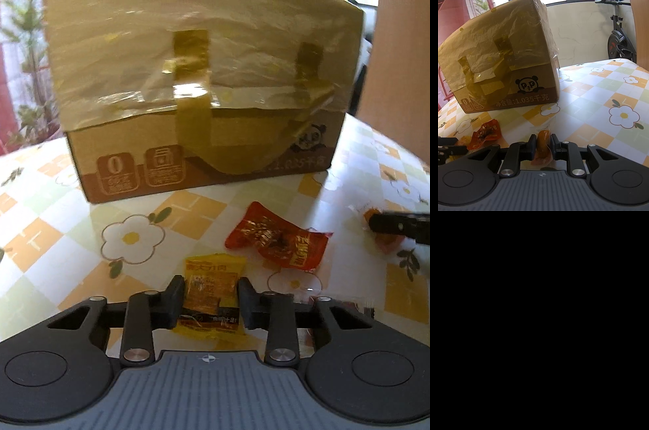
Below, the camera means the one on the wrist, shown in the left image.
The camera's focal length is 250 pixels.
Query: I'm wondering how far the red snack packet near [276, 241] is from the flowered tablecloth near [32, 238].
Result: 22.8 cm
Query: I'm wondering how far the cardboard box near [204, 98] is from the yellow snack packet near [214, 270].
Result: 13.5 cm
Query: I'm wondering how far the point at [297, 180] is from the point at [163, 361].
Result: 26.0 cm
